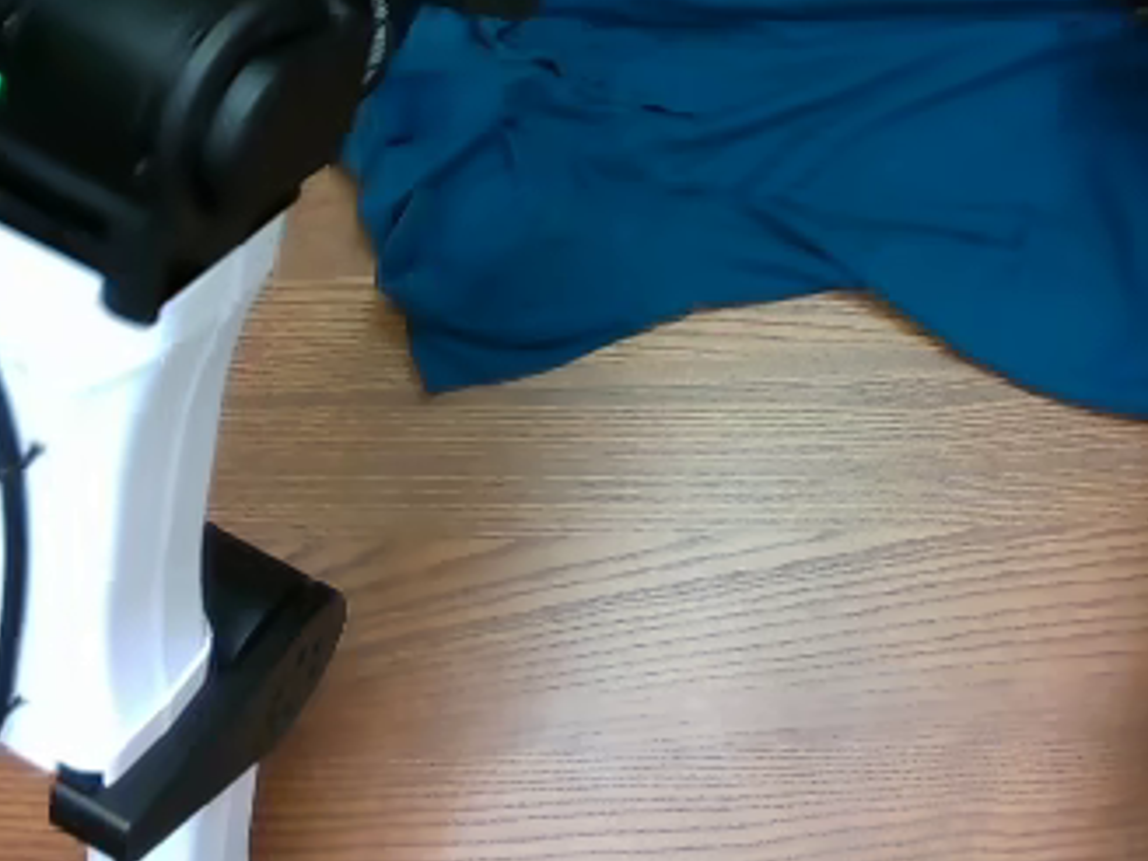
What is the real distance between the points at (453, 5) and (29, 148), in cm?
18.7
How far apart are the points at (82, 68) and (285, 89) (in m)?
0.039
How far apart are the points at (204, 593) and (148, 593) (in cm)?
8.6
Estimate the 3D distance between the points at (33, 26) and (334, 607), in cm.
26.1
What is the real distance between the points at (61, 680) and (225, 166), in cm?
17.3
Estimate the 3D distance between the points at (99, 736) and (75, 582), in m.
0.058
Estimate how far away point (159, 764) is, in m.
0.450
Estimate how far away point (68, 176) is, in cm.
31.6
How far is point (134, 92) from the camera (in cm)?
30.1
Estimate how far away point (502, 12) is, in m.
0.480
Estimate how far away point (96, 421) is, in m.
0.355
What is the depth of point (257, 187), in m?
0.330
